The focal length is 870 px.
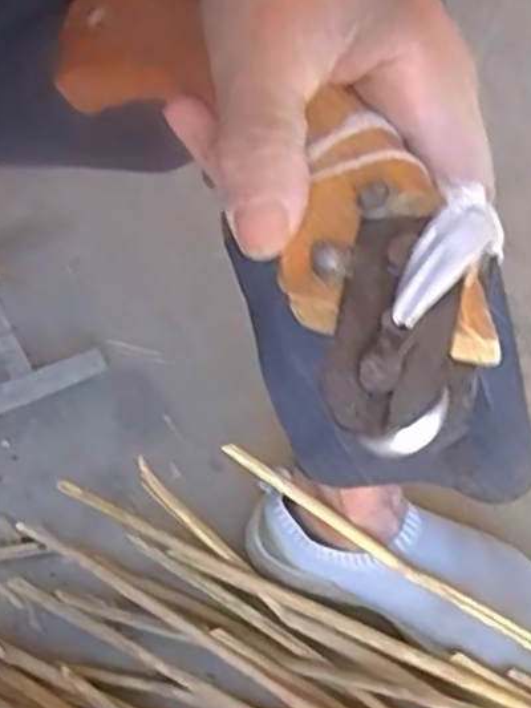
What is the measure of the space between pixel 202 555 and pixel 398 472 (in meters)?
0.196

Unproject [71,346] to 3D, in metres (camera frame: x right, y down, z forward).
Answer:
(-0.186, -0.007, 0.855)

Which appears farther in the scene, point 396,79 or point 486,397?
point 486,397

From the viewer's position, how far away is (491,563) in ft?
2.085

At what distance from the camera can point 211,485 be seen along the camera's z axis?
76.3cm

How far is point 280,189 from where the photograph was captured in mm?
228

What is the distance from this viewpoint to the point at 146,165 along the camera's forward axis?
50.9cm

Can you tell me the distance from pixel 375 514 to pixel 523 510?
0.599 feet

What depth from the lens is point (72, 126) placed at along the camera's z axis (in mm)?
508

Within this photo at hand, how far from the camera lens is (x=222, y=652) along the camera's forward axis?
24.88 inches

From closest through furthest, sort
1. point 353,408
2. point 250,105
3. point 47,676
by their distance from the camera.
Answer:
point 353,408
point 250,105
point 47,676

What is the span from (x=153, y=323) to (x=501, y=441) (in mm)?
466

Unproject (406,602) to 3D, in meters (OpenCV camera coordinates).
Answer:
(0.103, 0.181, 0.615)

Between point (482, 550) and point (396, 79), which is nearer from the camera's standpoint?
point (396, 79)

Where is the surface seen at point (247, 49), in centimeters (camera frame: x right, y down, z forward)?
(-0.4, -7.9, 23.3)

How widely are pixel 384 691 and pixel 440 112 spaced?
48.3cm

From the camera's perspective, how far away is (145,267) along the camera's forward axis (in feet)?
2.996

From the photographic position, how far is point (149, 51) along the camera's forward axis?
0.982 feet

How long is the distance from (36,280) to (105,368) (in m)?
0.138

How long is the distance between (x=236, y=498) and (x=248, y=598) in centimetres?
11.2

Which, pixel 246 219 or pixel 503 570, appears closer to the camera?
pixel 246 219

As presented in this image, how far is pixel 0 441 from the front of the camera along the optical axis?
825mm

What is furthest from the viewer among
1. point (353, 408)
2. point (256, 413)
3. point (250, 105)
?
point (256, 413)
